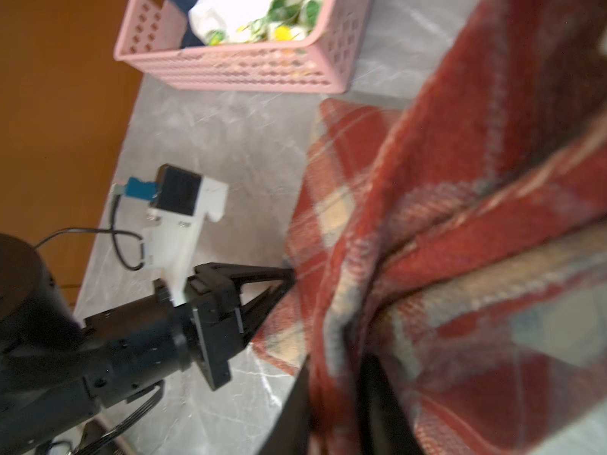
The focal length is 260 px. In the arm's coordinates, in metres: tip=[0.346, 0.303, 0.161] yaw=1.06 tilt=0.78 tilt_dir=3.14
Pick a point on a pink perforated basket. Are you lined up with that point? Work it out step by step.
Pink perforated basket: pixel (241, 71)
Spot straight below the gripper: (408, 312)
Error right in the image ≈ -0.166 m
Error up in the image ≈ 0.246 m
Image right, in the arm's axes = (cos(yaw), sin(yaw)) = (cos(1.06), sin(1.06)) = (0.489, 0.872)
Image up, in the arm's axes = (-sin(yaw), cos(yaw)) = (-0.872, 0.489)
Move = error right × image right + error up × image up = -0.166 × (0.489, 0.872) + 0.246 × (-0.872, 0.489) = (-0.296, -0.024) m
New position = tip + move = (0.346, 0.303) + (-0.296, -0.024) = (0.050, 0.279) m
Distance to move = √((-0.296)² + (-0.024)²) = 0.297 m
Lined up (within 0.02 m)? 0.297 ≥ 0.02, so no
